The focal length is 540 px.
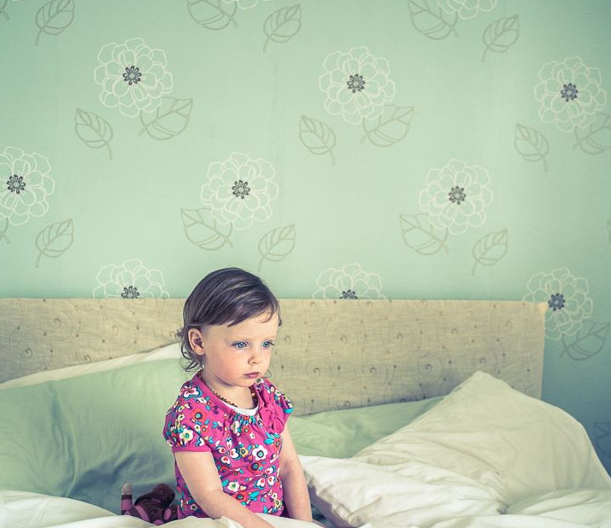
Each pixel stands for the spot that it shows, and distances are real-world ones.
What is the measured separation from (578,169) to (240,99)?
3.75 feet

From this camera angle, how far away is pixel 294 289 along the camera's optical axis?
5.63ft

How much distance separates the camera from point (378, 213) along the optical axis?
68.9 inches

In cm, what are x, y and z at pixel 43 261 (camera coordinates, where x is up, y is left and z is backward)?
(1, 80, -159)

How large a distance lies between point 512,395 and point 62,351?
126 centimetres

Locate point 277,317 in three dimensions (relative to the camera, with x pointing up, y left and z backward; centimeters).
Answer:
(-11, 6, -111)

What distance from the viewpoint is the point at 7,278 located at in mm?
1582

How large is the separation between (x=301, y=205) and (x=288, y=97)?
339mm

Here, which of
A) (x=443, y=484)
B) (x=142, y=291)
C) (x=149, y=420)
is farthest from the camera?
(x=142, y=291)

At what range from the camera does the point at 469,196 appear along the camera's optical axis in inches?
70.5

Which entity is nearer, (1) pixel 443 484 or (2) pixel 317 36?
(1) pixel 443 484

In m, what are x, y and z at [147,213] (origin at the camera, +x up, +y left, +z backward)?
(0.16, 0.49, -1.62)

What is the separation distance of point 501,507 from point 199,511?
0.62 m

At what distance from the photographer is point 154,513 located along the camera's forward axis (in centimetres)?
111

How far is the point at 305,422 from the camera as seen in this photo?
1.53 m

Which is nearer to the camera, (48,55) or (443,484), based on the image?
(443,484)

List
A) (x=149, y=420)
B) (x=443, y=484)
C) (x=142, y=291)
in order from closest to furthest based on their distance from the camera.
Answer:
(x=443, y=484) → (x=149, y=420) → (x=142, y=291)

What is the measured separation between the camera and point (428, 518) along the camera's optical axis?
3.38 feet

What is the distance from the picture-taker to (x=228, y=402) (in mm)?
1079

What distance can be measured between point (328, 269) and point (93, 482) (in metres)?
0.90

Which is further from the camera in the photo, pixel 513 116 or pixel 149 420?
pixel 513 116

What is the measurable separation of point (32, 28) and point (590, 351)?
6.79 ft

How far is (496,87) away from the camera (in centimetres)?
178
